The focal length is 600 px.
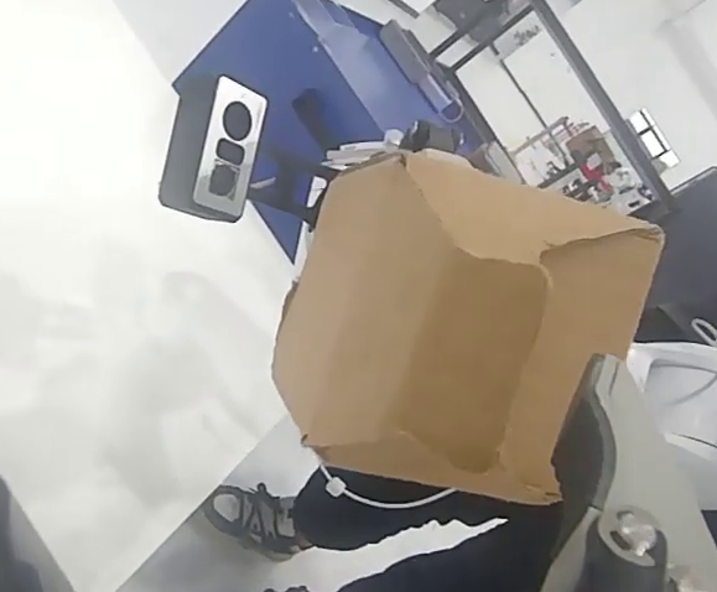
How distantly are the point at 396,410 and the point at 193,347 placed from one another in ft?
1.258

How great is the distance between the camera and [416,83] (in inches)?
45.02

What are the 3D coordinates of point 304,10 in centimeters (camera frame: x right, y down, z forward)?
(-6.5, -33.9, 71.7)

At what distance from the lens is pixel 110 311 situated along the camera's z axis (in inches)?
16.87

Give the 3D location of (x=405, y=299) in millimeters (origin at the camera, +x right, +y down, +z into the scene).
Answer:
(10, 1, 134)

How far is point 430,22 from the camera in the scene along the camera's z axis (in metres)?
6.136

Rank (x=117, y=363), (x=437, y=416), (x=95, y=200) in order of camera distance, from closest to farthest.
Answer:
(x=437, y=416) < (x=117, y=363) < (x=95, y=200)

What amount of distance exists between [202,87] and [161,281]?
24.7cm

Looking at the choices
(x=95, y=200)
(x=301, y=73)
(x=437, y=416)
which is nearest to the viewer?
(x=437, y=416)

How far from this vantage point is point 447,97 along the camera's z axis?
1.199 meters

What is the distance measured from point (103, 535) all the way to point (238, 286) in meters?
0.293

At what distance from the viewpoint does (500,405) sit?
0.412ft

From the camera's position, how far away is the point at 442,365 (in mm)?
126

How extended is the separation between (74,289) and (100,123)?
0.205 metres

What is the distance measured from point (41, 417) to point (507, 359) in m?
0.313

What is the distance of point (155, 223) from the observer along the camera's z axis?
1.723ft

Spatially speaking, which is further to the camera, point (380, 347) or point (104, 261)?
point (104, 261)

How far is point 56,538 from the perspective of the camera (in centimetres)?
30.5

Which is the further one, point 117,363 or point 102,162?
point 102,162

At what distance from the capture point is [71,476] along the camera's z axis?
332 mm

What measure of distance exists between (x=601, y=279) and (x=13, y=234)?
384 millimetres

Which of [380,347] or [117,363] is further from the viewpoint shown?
[117,363]

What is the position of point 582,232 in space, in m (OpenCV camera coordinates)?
(0.055, -0.016, 0.153)
